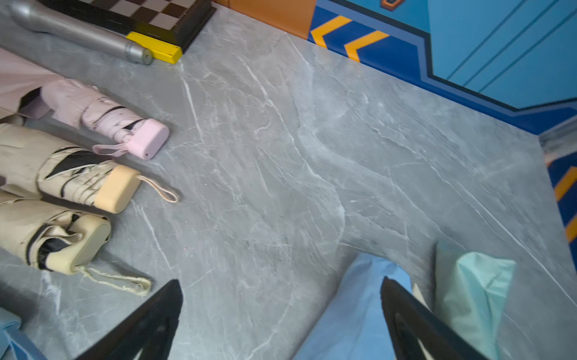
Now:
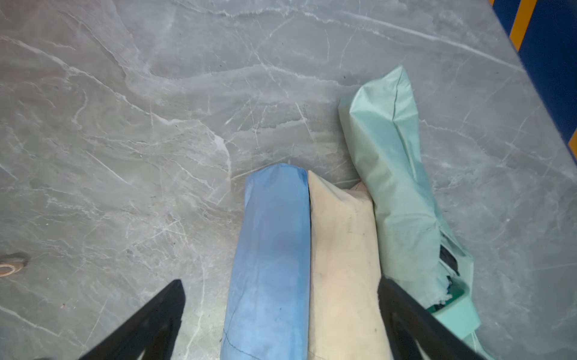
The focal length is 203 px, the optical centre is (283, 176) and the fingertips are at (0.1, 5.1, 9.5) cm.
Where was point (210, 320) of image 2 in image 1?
[279, 342]
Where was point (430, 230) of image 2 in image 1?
out of view
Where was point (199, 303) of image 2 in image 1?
[277, 321]
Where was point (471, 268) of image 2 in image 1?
out of view
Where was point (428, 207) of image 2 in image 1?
out of view
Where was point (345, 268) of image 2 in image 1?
out of view
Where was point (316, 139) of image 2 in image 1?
[410, 257]
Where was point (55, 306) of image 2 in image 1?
[180, 244]
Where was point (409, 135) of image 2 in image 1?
[495, 309]
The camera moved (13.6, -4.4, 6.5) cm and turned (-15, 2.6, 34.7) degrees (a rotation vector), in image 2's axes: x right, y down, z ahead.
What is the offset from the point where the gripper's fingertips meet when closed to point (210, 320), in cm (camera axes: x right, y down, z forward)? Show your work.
Same point in image 1: (279, 342)
Lens distortion: small
Without the rotation = (279, 342) rotated by (15, -2.6, -34.7) degrees = (338, 250)
Shift in x = 338 - 210 = 128 px
Pixels from centre = 338 - 283 = 55 px
Depth = (focal length * move right - pixels from centre * move ahead) / shift = (203 * 13.6 - 55 * 6.5) / 128 = (2760.8 - 357.5) / 128 = 2403.3 / 128 = 18.8 cm
Right of the camera ~ -6.7 cm
Down from the camera ~ 12.5 cm
Offset = (right, down, depth) - fingertips = (-6.7, 12.5, 18.8) - (0.1, 5.1, 9.5) = (-6.8, 7.4, 9.3) cm
Between the fingers? no
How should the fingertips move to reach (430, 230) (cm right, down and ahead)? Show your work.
Same point in image 1: out of view, so can't triangulate
Estimated depth ~ 16.1 cm
Right of the camera ~ 11.8 cm
Down from the camera ~ 4.0 cm
Offset = (right, down, depth) - fingertips = (11.8, 4.0, 16.1) - (0.1, 5.1, 9.5) = (11.7, -1.1, 6.6) cm
Between the fingers? no
